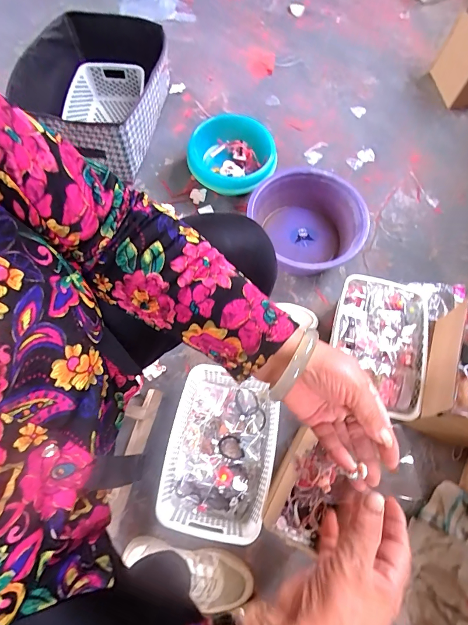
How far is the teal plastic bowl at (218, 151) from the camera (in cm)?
95.2
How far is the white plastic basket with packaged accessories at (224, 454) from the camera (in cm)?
68.6
